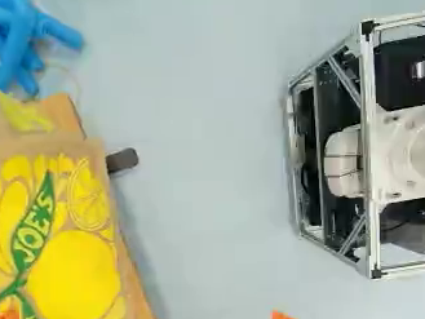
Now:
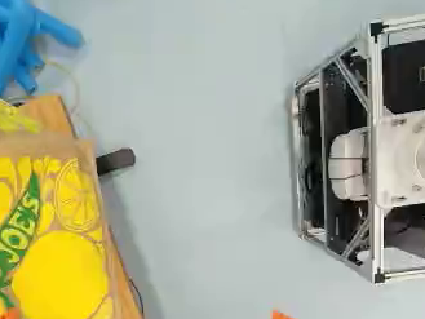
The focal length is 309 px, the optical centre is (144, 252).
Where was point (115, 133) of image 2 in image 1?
[116, 134]
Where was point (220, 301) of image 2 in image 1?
[225, 299]
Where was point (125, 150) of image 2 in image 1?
[129, 150]
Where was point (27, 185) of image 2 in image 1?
[42, 184]
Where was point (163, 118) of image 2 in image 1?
[166, 117]
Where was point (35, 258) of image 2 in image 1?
[50, 258]
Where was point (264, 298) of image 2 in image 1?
[269, 296]
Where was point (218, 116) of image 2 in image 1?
[221, 115]
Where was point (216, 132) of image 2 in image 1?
[219, 130]
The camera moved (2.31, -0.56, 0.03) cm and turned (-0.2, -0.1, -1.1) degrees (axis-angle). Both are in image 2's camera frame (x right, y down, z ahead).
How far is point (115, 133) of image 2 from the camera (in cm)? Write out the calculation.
Match in image 1: (116, 134)
Lens distortion: small
With the camera's turn undone = (116, 134) rotated by (0.2, 0.1, 1.1) degrees = (119, 132)
Shift in x = 119 − 115 = 4 px, too small to triangulate
Estimated depth ≈ 125.0 cm
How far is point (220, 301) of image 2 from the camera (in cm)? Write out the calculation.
Match in image 1: (225, 299)
Lens distortion: small
With the camera's turn undone = (225, 299) rotated by (0.2, 0.1, 1.1) degrees = (225, 299)
Shift in x = 225 − 220 = 5 px, too small to triangulate
Estimated depth ≈ 138.0 cm
